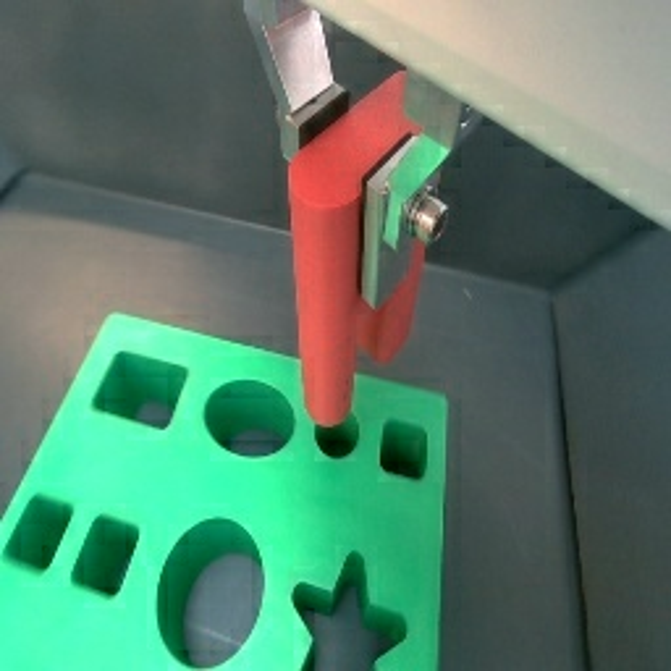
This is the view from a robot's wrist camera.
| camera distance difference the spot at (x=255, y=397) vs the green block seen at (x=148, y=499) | 5 cm |
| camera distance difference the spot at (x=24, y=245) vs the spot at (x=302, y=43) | 26 cm |
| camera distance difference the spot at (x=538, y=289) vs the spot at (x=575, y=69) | 30 cm |
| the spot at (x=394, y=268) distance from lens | 13 cm |
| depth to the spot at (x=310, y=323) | 14 cm |
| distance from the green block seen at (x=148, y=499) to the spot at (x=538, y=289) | 34 cm |
